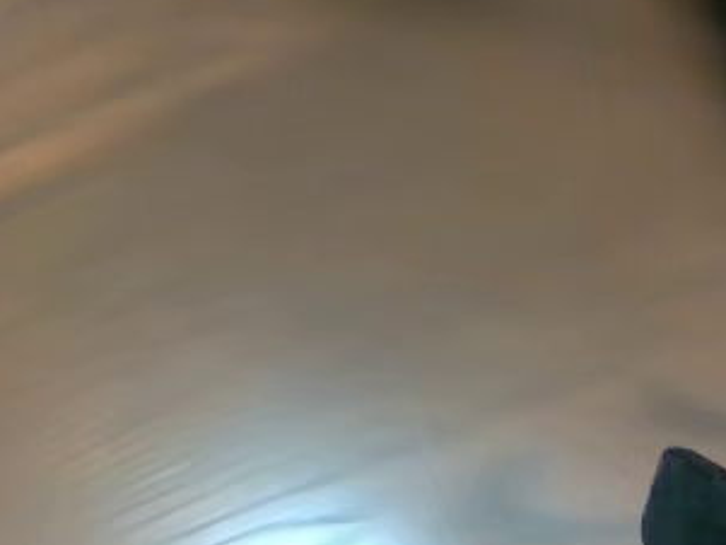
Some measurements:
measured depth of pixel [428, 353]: 31 cm
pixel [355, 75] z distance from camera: 31 cm
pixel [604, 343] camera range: 31 cm
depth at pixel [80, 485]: 32 cm
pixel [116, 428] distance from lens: 32 cm
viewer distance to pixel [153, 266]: 32 cm
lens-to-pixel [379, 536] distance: 32 cm
